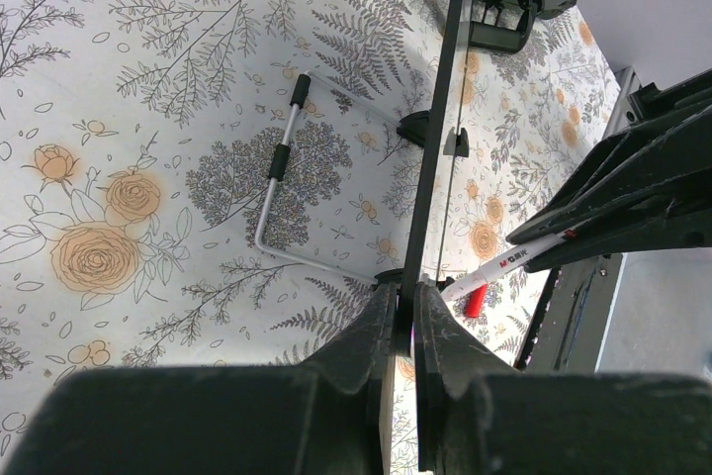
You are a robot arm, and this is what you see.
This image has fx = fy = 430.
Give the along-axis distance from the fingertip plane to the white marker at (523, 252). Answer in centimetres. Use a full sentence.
Measured along the approach axis, the fingertips are short of the white marker at (523, 252) by 5.2 centimetres.
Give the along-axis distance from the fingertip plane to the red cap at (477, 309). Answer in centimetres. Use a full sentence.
Measured along the approach axis, the fingertips are short of the red cap at (477, 309) by 13.3 centimetres.
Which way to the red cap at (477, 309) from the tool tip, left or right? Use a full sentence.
To reach the red cap at (477, 309), the hand has to go right.
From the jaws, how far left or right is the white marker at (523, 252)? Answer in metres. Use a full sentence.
The side offset from the fingertips to the white marker at (523, 252) works out to 0.056 metres to the right.
